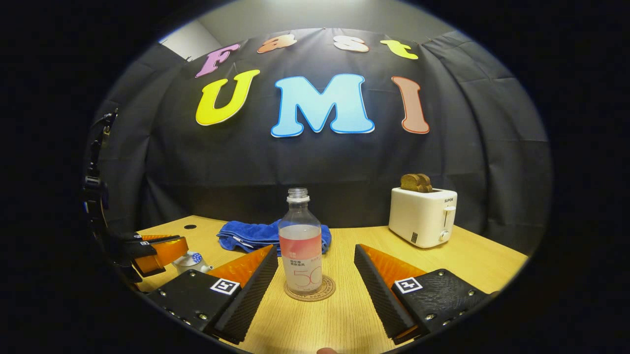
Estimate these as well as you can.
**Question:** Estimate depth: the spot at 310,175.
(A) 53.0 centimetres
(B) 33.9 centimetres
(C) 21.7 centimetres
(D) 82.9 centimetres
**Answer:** (A) 53.0 centimetres

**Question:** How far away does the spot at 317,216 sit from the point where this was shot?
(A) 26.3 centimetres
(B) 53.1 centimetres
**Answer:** (B) 53.1 centimetres

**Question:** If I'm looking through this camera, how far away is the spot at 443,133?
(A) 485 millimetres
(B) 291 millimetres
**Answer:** (A) 485 millimetres

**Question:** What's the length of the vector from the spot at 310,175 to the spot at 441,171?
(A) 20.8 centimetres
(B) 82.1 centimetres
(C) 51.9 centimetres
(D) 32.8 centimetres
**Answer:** (C) 51.9 centimetres

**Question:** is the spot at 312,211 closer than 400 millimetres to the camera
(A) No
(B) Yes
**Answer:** (A) No

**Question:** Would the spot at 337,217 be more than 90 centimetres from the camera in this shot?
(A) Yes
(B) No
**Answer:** (B) No

